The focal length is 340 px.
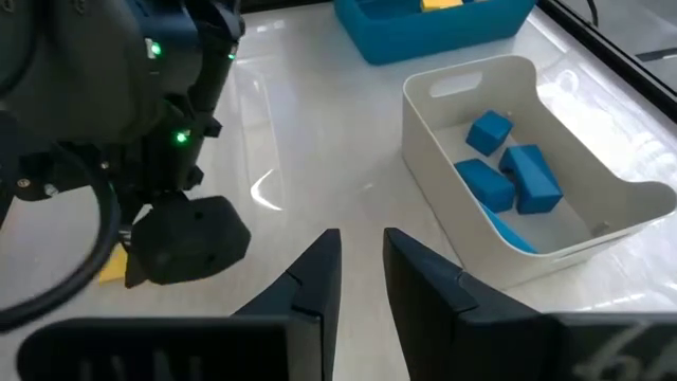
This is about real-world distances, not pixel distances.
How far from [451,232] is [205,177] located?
0.798 ft

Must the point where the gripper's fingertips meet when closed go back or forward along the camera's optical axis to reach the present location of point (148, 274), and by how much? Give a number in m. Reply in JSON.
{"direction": "forward", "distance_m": 0.063}

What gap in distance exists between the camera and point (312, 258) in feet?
0.272

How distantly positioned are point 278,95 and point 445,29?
22.7cm

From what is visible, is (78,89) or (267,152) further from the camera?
(267,152)

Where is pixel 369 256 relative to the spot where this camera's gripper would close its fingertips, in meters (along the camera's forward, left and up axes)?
(0.186, -0.018, -0.040)

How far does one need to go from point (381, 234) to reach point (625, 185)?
0.193m

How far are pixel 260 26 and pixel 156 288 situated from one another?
15.98 inches

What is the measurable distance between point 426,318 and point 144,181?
0.561 feet

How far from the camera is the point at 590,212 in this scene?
0.297 meters

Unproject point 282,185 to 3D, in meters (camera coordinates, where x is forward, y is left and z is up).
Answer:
(0.345, 0.053, 0.003)

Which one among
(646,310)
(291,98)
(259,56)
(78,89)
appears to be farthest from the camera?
(259,56)

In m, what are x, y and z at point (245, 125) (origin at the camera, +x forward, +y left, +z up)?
(0.398, 0.103, 0.072)

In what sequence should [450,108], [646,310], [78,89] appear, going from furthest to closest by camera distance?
[450,108]
[646,310]
[78,89]

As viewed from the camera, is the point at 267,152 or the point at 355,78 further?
the point at 355,78

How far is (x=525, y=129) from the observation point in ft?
1.144

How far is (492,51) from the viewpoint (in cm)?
46.9

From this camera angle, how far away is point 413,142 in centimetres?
31.7

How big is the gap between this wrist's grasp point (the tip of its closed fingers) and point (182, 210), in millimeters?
120

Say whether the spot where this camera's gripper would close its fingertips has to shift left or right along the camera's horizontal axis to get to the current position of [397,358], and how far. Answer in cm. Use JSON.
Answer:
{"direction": "right", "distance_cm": 3.3}

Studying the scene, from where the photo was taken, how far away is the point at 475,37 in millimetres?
463

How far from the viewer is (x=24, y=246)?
1.023ft

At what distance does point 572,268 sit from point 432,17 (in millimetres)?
312

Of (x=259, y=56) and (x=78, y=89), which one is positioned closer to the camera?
(x=78, y=89)

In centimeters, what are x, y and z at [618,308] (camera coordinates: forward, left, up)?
(26.5, -21.9, -9.3)

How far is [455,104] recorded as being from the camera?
0.355 meters

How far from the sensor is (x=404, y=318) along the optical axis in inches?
3.44
